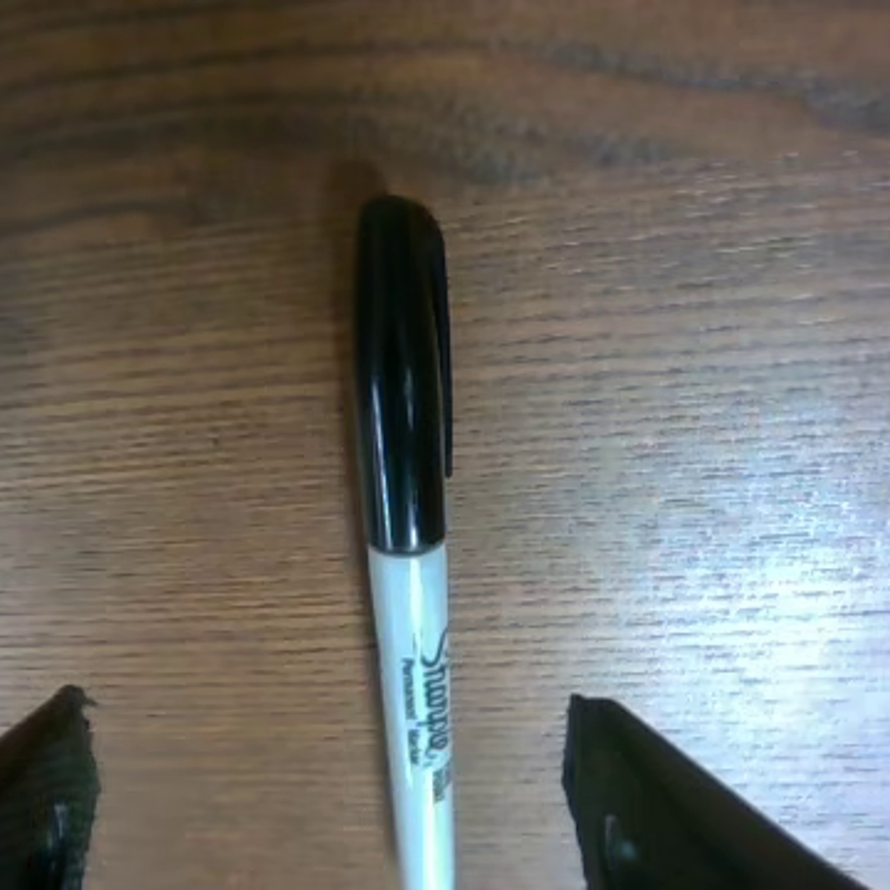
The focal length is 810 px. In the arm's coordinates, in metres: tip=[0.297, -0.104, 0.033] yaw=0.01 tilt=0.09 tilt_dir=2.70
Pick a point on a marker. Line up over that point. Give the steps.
Marker: pixel (399, 498)
Spot straight below the gripper: (359, 545)
Gap right in the image ≈ 0.006 m
Gap up in the image ≈ 0.018 m
Image right, in the arm's axes = (cos(yaw), sin(yaw)) = (cos(0.01), sin(0.01)) = (1.000, 0.010)
Image up, in the arm's axes = (-sin(yaw), cos(yaw)) = (-0.010, 1.000)
Move = gap right × image right + gap up × image up = 0.006 × (1.000, 0.010) + 0.018 × (-0.010, 1.000) = (0.006, 0.018) m
Target = tip + move = (0.297, -0.104) + (0.006, 0.018) = (0.303, -0.086) m
Length of the move = √(0.006² + 0.018²) = 0.019 m
Lined up to begin with (within 0.02 m)? 0.019 < 0.02, so yes
